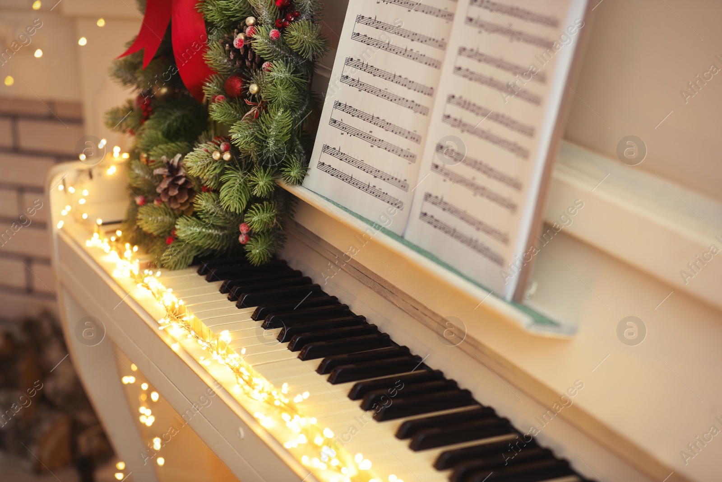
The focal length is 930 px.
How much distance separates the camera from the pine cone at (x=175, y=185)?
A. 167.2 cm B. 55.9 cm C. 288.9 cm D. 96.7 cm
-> D
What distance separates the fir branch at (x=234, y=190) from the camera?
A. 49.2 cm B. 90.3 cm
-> B
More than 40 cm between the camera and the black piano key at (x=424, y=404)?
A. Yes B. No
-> A
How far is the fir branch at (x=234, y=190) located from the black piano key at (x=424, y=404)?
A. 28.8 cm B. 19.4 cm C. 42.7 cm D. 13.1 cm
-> A
